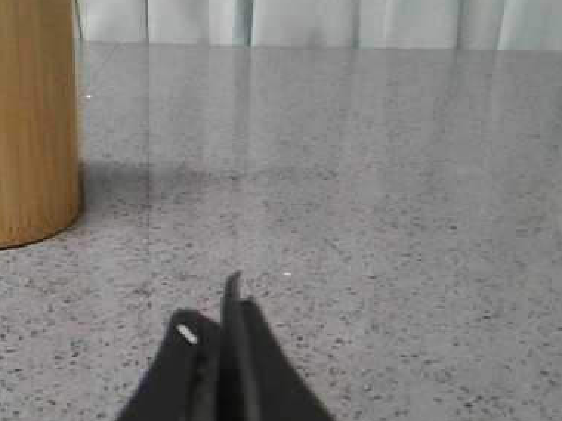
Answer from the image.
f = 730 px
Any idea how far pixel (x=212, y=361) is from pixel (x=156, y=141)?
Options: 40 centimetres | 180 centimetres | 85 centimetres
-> 40 centimetres
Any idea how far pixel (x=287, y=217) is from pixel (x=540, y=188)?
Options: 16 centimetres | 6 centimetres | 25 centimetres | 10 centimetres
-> 16 centimetres
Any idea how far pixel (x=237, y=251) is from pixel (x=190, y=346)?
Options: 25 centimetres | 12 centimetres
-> 25 centimetres
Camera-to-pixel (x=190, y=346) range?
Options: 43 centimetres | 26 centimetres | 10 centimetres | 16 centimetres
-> 10 centimetres
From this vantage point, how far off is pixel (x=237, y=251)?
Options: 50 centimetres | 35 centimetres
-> 35 centimetres
